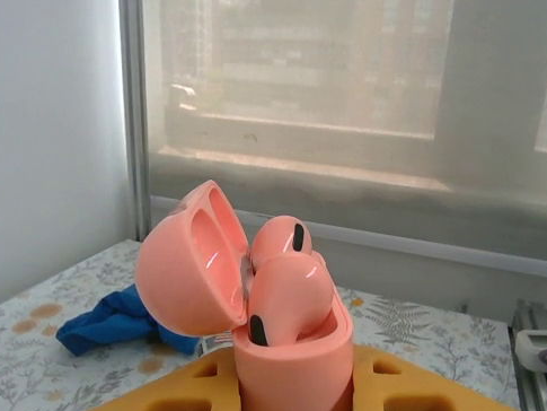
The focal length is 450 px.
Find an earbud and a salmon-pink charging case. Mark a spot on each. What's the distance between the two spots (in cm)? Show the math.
Earbud: pixel (291, 289), depth ≈ 7.6 cm
Salmon-pink charging case: pixel (297, 385), depth ≈ 7.0 cm
Difference across the image ≈ 1.4 cm
Depth difference = 7.6 − 7.0 = 0.6 cm
Straight-line distance = √(difference across the image² + depth difference²) = √(1.4² + 0.6²) = 1.5 cm
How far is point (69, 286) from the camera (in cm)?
70.5
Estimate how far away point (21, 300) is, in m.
0.657
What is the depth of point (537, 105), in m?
0.683
